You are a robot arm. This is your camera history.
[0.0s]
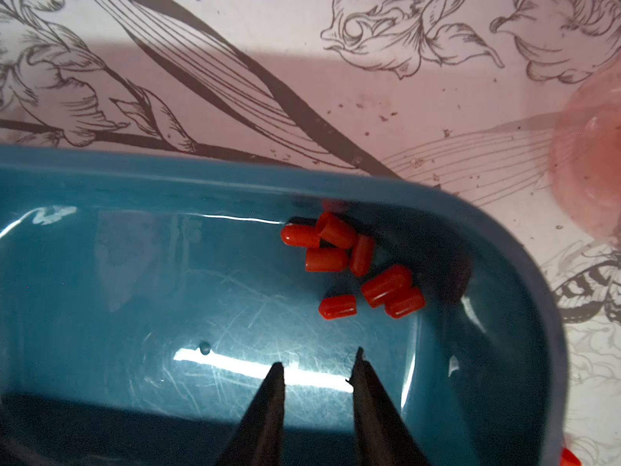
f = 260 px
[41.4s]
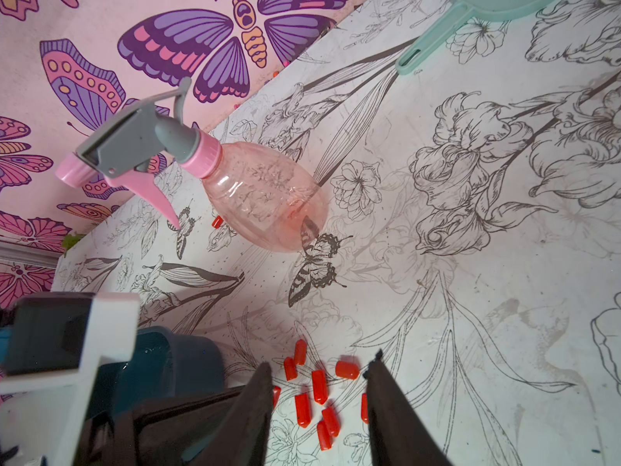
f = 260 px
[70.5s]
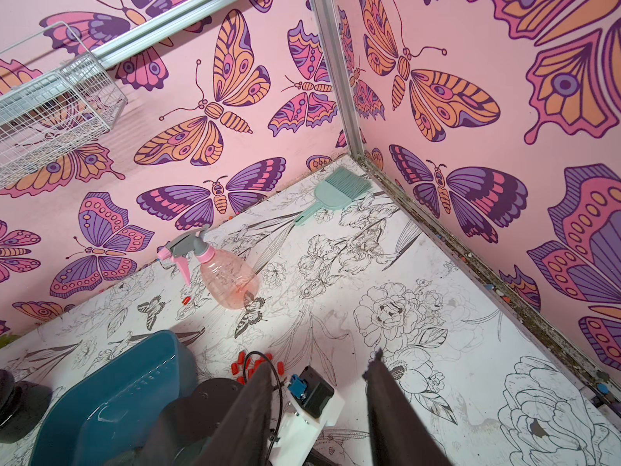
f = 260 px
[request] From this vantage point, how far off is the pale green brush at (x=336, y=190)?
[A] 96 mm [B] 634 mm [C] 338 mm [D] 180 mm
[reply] [B] 634 mm
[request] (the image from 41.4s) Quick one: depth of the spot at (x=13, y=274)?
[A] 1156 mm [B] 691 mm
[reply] [B] 691 mm
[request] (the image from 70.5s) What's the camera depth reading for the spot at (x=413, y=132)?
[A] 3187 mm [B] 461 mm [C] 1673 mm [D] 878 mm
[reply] [B] 461 mm
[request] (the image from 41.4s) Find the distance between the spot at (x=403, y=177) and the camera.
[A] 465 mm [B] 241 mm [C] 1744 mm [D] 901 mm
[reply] [B] 241 mm
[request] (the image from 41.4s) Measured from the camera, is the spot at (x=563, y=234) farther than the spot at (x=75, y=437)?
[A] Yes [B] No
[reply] [A] Yes
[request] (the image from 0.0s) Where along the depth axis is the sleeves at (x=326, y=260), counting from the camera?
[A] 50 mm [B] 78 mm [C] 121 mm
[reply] [C] 121 mm
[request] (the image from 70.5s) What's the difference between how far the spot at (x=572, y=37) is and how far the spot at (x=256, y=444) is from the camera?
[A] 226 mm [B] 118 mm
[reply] [B] 118 mm
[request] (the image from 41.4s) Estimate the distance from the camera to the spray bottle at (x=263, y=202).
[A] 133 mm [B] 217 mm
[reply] [B] 217 mm
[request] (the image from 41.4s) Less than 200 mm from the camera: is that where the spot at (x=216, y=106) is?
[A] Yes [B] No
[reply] [B] No
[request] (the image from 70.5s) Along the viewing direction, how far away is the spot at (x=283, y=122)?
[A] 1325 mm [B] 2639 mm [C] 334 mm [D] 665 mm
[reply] [D] 665 mm
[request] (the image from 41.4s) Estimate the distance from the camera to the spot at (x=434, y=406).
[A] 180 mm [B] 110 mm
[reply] [A] 180 mm
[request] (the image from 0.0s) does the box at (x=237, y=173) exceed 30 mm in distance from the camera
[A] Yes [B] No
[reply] [A] Yes
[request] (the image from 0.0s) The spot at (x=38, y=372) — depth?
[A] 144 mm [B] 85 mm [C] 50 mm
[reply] [A] 144 mm
